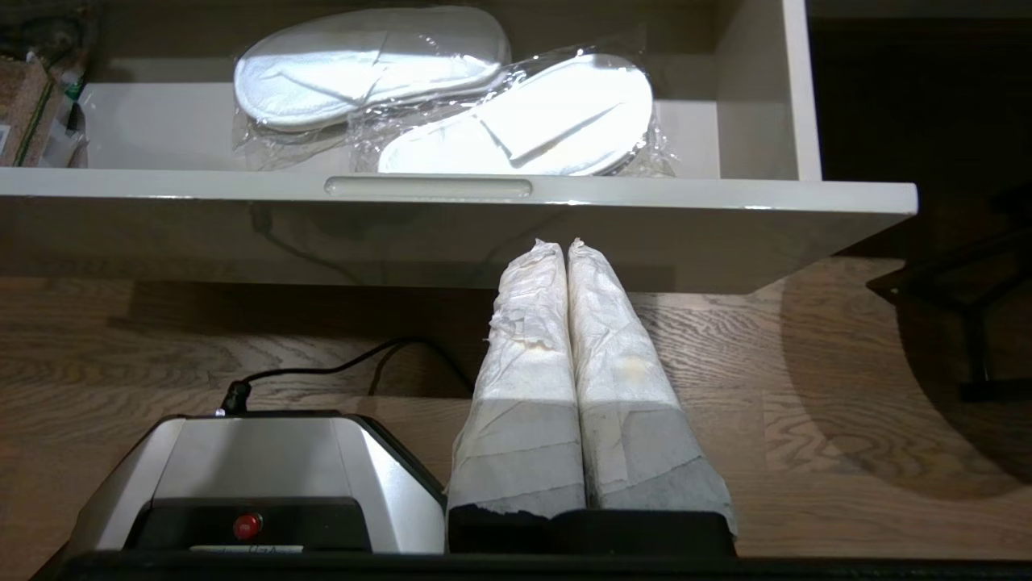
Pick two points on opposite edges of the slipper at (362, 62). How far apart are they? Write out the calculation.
True size ~ 26.9 cm
Endpoints: (236, 92), (502, 31)
Size in pixels = sqrt((502 - 236)**2 + (92 - 31)**2) = 273 px
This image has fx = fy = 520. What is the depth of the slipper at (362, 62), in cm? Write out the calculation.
Distance = focal length * true size / size in pixels = 520 * 26.9 / 273 = 51.2 cm
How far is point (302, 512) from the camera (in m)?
0.61
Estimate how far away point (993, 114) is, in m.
0.94
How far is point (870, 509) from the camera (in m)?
0.83
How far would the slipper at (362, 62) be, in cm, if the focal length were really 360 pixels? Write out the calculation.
Distance = focal length * true size / size in pixels = 360 * 26.9 / 273 = 35.5 cm
